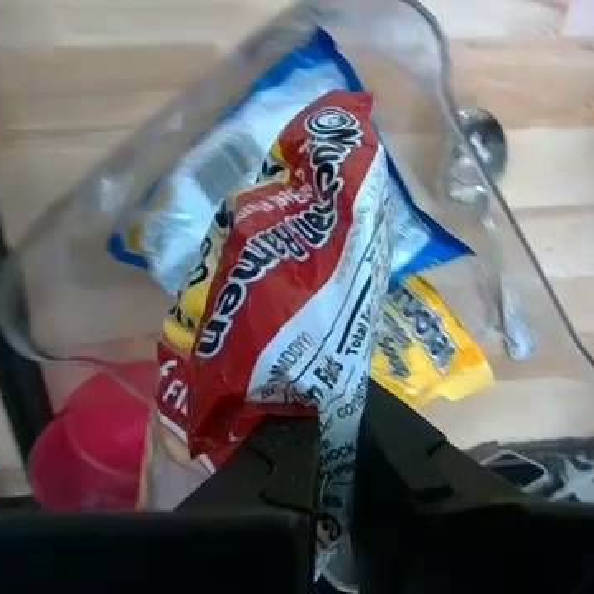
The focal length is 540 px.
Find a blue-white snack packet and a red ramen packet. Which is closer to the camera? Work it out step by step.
Blue-white snack packet: at (154, 241), depth ≈ 22.0 cm
Red ramen packet: at (292, 271), depth ≈ 8.7 cm
Comparison: 8.7 < 22.0
Closer: red ramen packet
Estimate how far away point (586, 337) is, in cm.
35.6
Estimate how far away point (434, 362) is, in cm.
28.0
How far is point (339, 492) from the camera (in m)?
0.086
